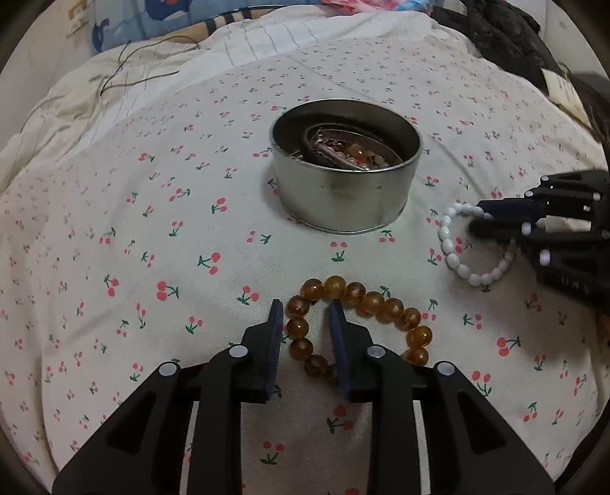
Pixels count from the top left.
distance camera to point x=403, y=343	106mm.
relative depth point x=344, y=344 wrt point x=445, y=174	-73mm.
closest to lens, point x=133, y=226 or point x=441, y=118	Point x=133, y=226.
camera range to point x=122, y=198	168mm.
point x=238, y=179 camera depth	169mm.
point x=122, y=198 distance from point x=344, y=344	220mm.
